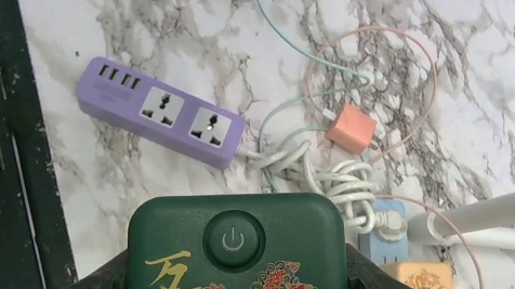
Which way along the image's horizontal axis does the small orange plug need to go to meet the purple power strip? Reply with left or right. Left
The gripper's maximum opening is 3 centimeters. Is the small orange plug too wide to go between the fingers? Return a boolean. True
